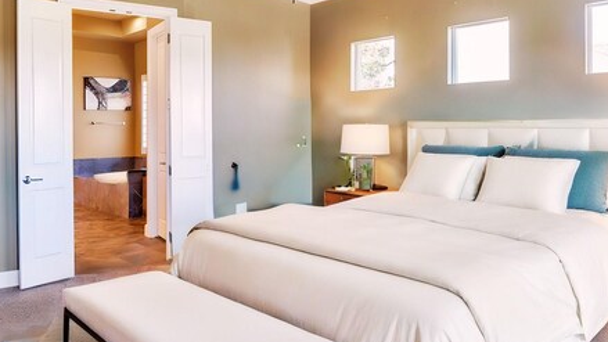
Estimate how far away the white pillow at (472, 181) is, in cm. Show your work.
Endpoints: (481, 156), (467, 200)
True span ~ 37.0 cm
Span in pixels = sqrt((481 - 467)**2 + (200 - 156)**2) = 46 px
Focal length ~ 500 px
Distance from the camera = focal length * true span / span in pixels = 500 * 37.0 / 46 = 402.2 cm
